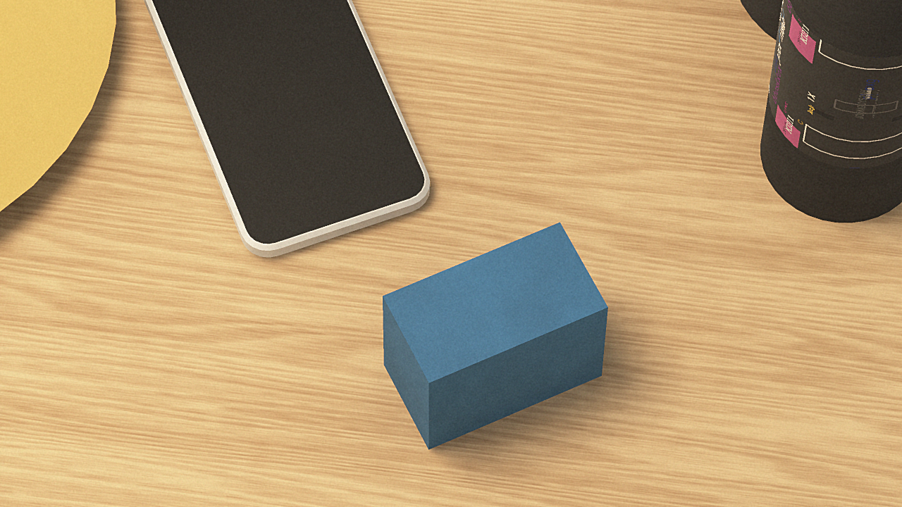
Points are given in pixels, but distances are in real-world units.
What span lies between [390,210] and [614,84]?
0.334 ft

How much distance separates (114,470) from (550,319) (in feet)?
0.54

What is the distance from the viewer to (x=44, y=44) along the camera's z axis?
1.40 meters

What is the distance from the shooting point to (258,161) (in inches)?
54.34

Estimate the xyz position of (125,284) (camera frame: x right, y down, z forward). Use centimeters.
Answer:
(-11.8, 1.1, 136.4)

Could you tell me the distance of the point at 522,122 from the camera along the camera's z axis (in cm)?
139.9

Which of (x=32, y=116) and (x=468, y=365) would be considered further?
(x=32, y=116)

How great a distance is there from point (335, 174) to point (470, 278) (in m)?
0.09

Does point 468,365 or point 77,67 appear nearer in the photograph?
point 468,365

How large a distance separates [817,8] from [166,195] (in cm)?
26.2

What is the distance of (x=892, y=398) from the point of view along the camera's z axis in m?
1.34

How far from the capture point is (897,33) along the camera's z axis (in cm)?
126.6

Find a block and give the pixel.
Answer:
(494, 335)

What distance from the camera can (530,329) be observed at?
129.7 centimetres

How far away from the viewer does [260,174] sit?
1.38 metres

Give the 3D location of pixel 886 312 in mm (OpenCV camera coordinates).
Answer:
(158, 21, 1361)

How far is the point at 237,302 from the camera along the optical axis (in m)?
1.36
